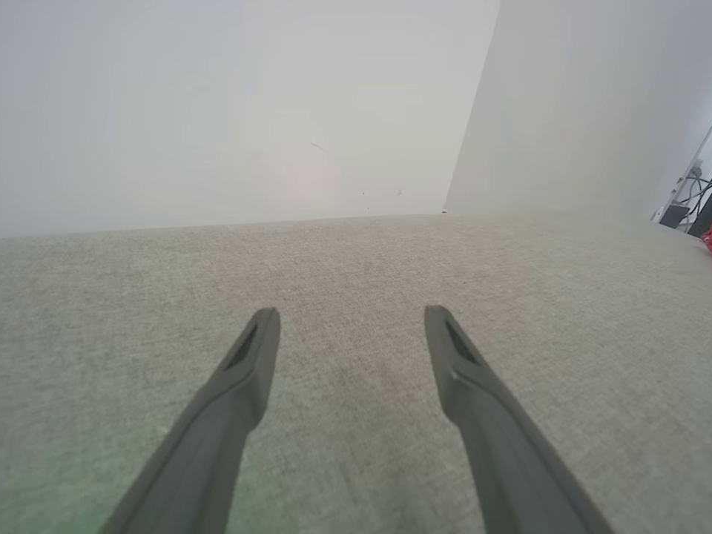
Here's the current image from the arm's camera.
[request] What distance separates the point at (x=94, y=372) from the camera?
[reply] Approx. 11.6 centimetres
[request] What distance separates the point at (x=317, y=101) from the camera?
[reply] Approx. 41.6 centimetres
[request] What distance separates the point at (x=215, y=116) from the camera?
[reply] Approx. 37.2 centimetres
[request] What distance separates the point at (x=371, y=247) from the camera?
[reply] Approx. 22.9 centimetres
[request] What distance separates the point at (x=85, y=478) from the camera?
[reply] Approx. 8.8 centimetres
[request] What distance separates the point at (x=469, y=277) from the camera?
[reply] Approx. 21.0 centimetres
